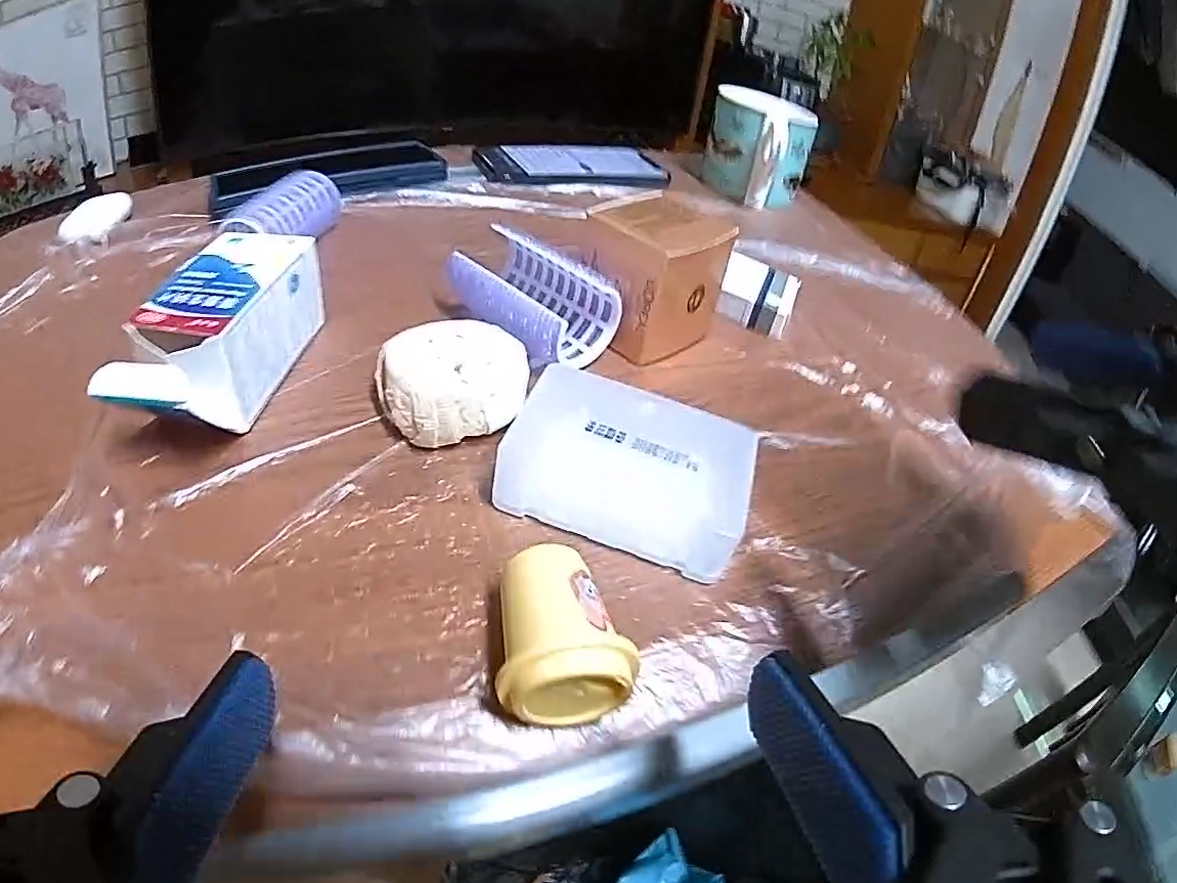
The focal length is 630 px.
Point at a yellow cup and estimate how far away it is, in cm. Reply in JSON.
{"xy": [561, 638], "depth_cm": 14.3}
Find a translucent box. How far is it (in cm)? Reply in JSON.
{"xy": [627, 470], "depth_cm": 19.2}
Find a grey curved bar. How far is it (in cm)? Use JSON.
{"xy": [412, 828], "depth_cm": 12.3}
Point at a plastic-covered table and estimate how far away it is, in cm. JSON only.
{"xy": [3, 546], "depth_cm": 17.4}
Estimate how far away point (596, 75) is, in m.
1.178
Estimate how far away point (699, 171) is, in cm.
47.2
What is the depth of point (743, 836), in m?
0.342
